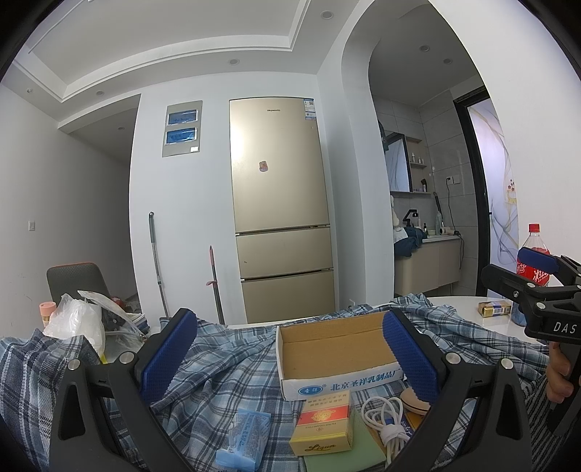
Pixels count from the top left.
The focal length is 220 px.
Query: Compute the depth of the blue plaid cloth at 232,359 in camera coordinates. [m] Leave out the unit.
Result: 0.34
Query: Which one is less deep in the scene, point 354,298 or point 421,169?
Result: point 354,298
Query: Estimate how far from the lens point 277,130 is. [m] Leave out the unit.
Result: 1.17
